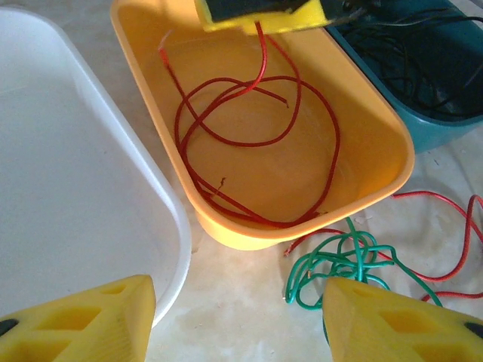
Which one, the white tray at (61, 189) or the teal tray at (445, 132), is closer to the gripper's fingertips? the white tray
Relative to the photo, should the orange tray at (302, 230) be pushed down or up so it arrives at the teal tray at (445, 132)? up
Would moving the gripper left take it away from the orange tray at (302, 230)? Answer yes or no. yes
